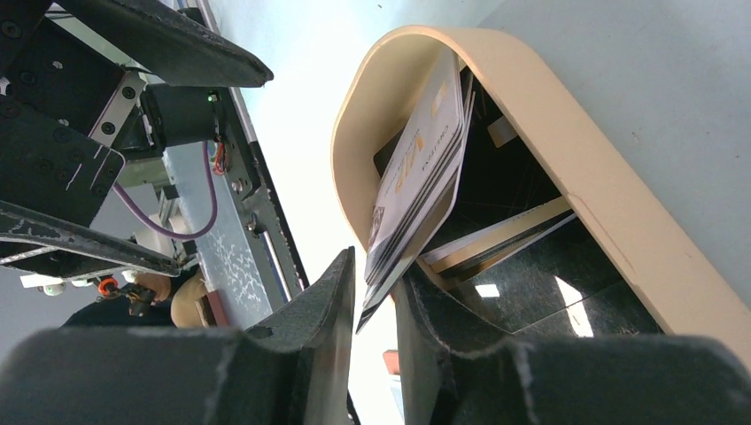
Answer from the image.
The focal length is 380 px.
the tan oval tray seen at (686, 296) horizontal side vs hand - right
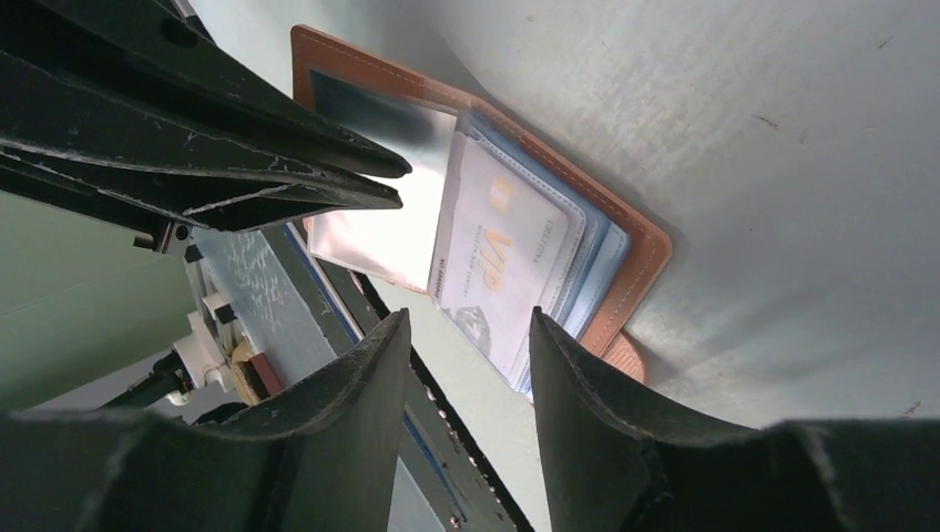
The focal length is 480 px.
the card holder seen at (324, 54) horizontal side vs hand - left
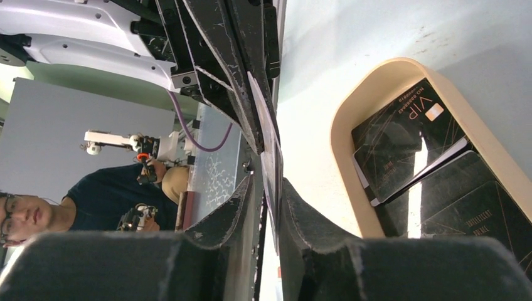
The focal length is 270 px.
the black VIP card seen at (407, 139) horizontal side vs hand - right
